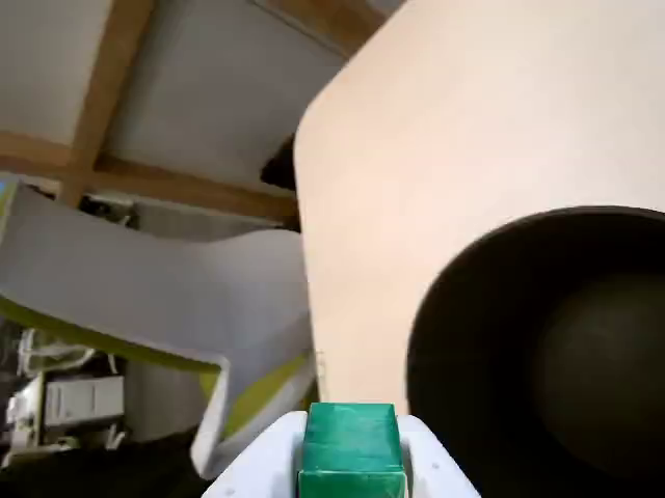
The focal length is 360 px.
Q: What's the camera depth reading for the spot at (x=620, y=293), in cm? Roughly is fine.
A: The range from the camera to the spot at (x=620, y=293) is 16 cm.
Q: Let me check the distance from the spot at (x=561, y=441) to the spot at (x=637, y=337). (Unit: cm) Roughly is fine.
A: The spot at (x=637, y=337) lies at a distance from the spot at (x=561, y=441) of about 6 cm.
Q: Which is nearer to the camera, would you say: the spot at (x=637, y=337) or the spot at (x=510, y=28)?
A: Of the spot at (x=637, y=337) and the spot at (x=510, y=28), the lower depth value goes to the spot at (x=637, y=337).
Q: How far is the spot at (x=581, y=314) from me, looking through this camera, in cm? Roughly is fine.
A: The depth of the spot at (x=581, y=314) is 17 cm.
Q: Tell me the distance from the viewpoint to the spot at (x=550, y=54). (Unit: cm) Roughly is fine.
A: The distance from the camera to the spot at (x=550, y=54) is 19 cm.
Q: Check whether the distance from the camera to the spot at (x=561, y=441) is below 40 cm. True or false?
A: true
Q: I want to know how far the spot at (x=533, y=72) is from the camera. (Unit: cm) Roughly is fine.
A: The spot at (x=533, y=72) has a depth from the camera of 20 cm.
